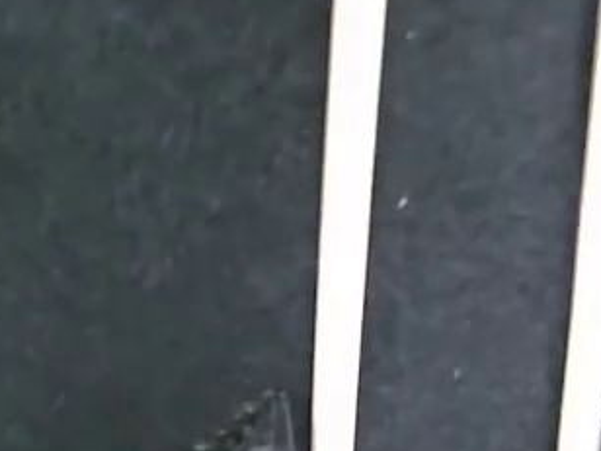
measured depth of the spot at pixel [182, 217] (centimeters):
12
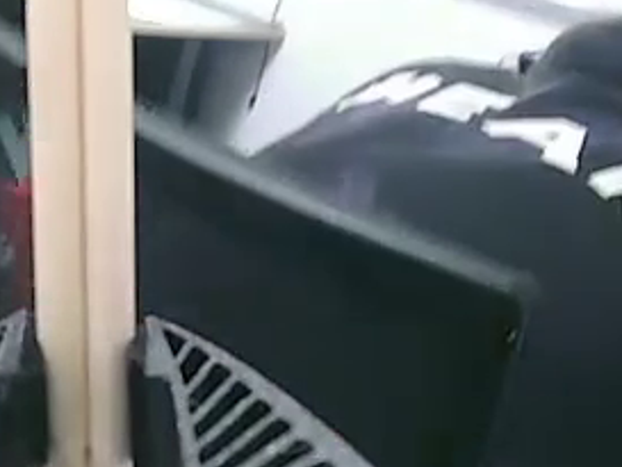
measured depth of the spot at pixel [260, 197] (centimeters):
44
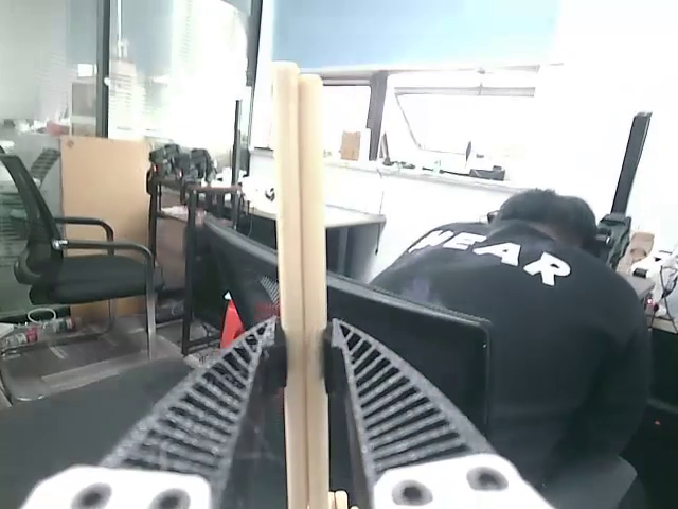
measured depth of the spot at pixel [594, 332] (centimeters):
73
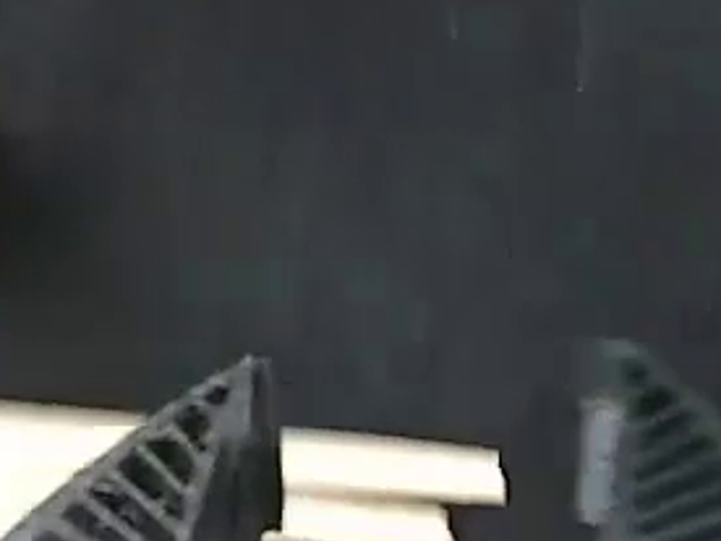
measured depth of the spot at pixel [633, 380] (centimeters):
12
